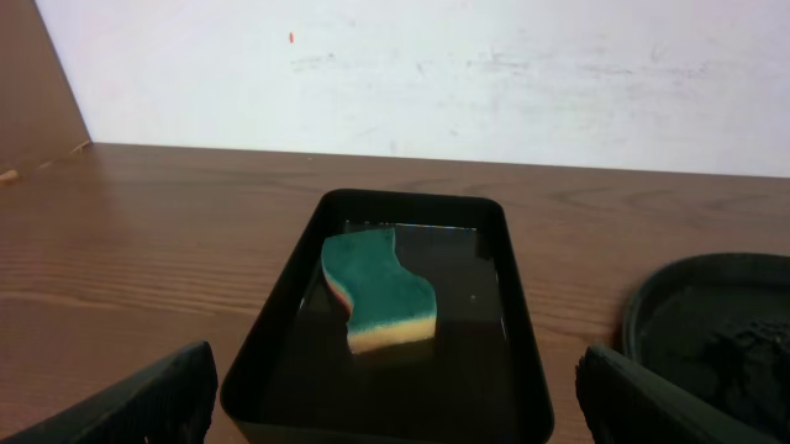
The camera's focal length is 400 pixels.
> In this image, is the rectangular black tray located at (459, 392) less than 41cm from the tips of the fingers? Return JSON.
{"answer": true}
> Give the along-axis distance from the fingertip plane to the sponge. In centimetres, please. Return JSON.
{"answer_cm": 18.1}
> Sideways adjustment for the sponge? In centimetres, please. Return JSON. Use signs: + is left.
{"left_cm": 0.8}
